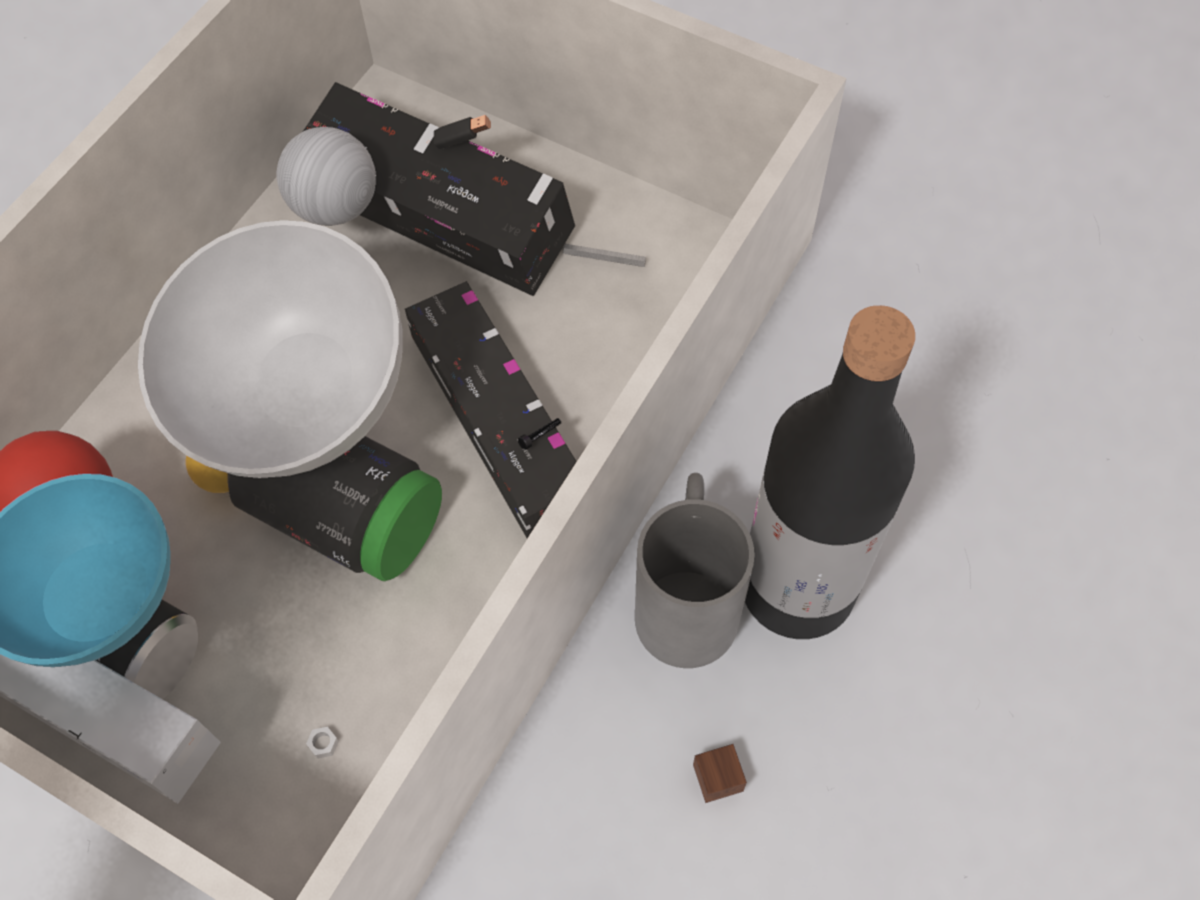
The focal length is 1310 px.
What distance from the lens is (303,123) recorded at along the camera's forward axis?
101.3 centimetres

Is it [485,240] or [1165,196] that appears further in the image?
[1165,196]

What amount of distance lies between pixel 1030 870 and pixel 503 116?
0.663 m

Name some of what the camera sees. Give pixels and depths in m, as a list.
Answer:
- box [491, 400]: 0.874 m
- mug [691, 569]: 0.850 m

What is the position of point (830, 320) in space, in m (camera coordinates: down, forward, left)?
(-0.094, 0.949, -0.167)

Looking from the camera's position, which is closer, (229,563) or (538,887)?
(538,887)

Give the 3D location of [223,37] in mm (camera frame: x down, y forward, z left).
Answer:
(-278, 881, 254)

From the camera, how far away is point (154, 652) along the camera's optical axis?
0.774 meters

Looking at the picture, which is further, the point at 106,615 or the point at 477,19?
the point at 477,19

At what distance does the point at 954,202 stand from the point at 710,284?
32.9 cm

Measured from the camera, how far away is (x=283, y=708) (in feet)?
2.675

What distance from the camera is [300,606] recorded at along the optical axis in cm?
84.7

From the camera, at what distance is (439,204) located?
916mm

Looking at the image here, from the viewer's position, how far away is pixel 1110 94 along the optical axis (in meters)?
1.047

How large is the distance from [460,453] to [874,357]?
15.23 inches

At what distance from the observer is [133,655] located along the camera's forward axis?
76.4 centimetres

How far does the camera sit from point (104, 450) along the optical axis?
35.51 inches

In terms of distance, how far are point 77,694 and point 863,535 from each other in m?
0.436
